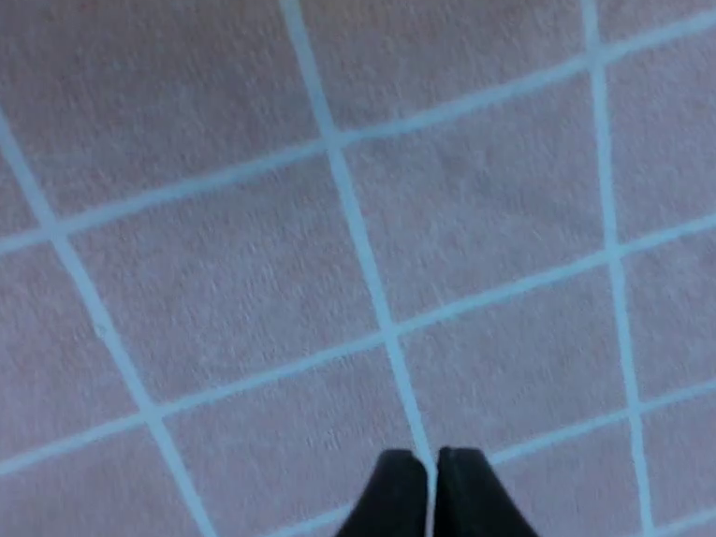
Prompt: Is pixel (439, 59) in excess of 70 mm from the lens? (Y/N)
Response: Y

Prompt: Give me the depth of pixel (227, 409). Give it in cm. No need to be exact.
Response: 16

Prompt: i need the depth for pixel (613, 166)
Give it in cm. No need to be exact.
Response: 16

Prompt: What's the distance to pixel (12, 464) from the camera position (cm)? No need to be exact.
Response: 16

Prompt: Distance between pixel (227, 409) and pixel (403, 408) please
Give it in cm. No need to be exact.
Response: 4

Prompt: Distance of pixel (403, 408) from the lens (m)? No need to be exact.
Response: 0.17

